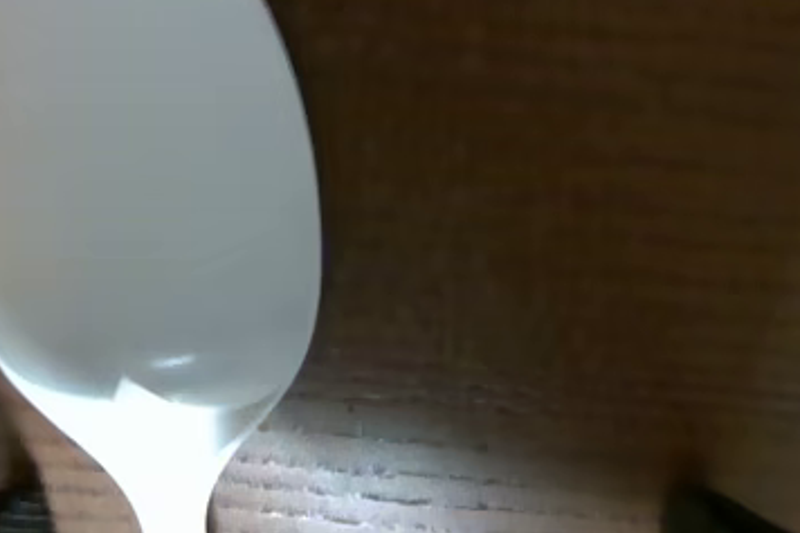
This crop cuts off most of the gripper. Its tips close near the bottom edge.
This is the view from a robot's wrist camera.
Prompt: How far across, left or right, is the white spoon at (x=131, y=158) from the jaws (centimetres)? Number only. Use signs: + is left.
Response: 2.1

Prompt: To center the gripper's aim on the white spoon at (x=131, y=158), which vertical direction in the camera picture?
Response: up

